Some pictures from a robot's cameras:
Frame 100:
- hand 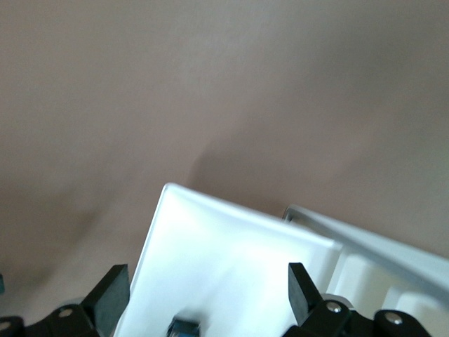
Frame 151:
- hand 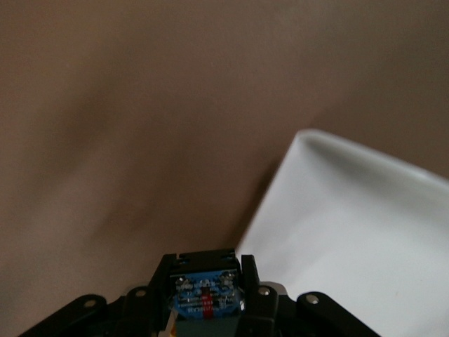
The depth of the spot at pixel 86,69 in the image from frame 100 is 35.2 centimetres.
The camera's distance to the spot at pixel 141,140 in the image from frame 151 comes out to 28.8 centimetres.
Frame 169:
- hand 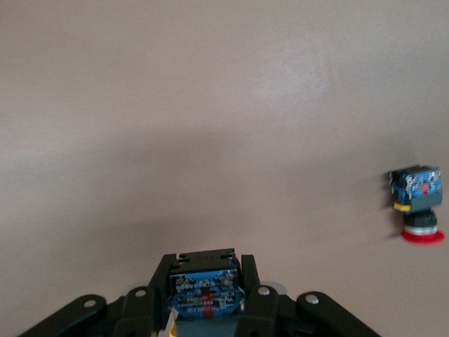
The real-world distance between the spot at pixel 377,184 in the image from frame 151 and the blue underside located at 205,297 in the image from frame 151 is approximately 17.6 centimetres.
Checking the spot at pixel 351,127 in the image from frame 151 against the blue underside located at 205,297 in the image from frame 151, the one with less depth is the blue underside located at 205,297 in the image from frame 151.
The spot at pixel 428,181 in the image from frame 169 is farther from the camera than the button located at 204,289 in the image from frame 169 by 14.0 centimetres.
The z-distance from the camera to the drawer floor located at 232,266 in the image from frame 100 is 33.3 centimetres.
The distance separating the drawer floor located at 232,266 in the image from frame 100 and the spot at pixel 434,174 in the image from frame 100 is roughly 35.9 centimetres.
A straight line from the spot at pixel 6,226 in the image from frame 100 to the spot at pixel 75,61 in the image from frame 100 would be 23.4 centimetres long.
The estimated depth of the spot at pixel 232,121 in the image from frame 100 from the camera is 38.2 centimetres.
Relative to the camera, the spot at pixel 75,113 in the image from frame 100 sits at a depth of 35.4 centimetres.
